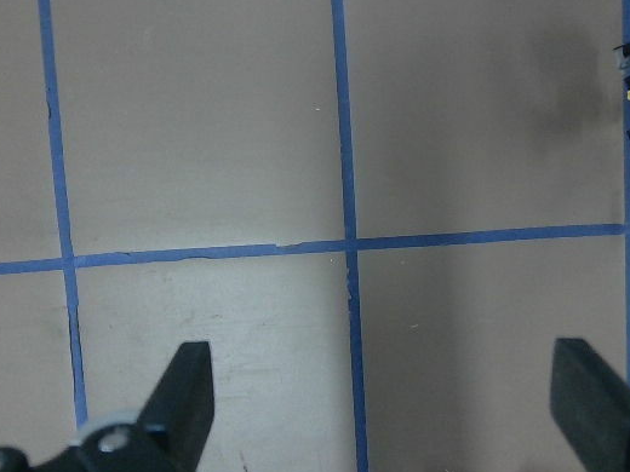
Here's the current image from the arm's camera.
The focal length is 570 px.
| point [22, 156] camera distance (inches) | 19.0 |
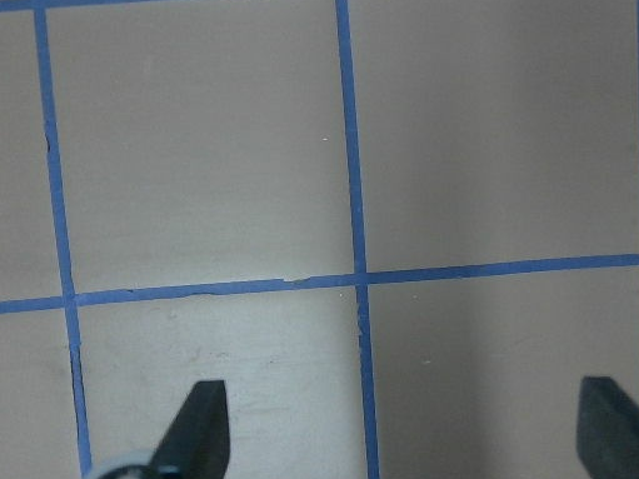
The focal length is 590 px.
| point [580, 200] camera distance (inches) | 18.5 |
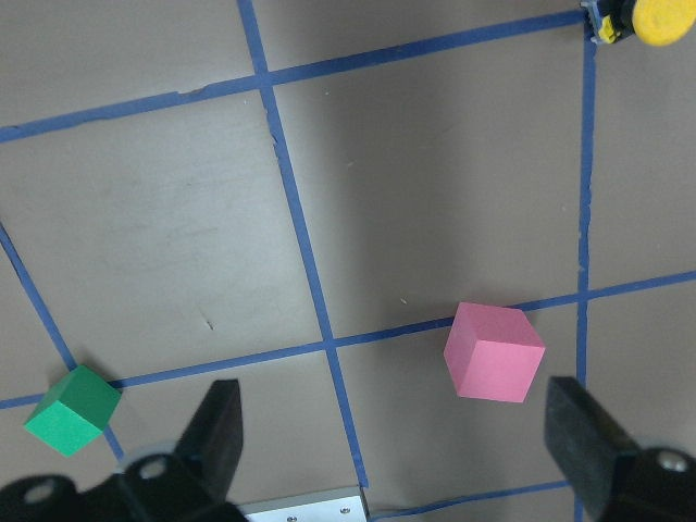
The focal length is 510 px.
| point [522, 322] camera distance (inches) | 17.7 |
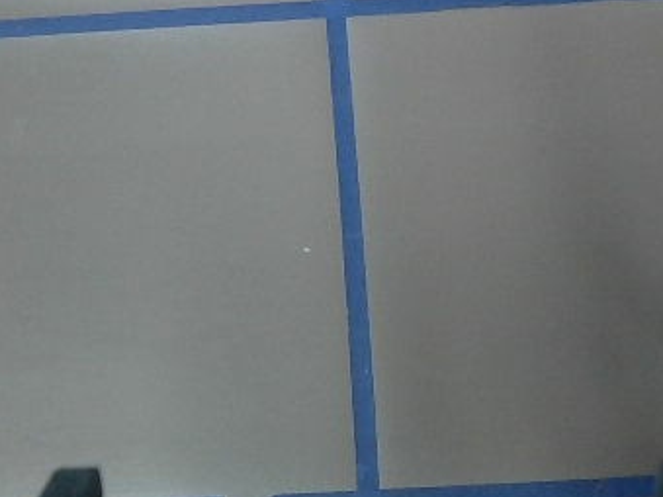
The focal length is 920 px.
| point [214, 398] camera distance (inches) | 16.3 |
